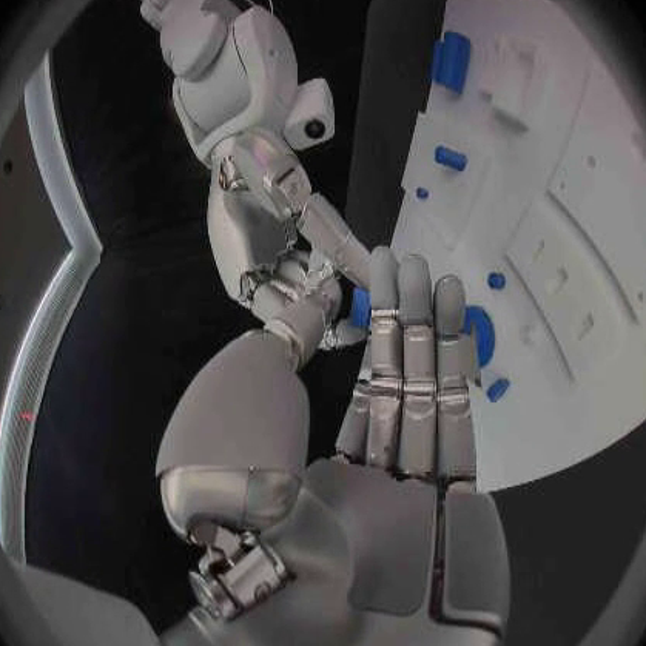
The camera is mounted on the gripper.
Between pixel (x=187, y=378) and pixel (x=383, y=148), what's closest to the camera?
pixel (x=383, y=148)
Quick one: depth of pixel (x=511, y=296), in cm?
15.8 cm
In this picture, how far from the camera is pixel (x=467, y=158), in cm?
17.7 cm
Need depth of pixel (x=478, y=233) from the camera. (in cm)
19.2 cm
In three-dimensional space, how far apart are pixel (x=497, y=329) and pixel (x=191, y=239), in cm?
142.4 cm
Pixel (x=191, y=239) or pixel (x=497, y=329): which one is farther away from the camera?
pixel (x=191, y=239)
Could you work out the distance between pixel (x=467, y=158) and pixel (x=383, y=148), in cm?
28.7 cm
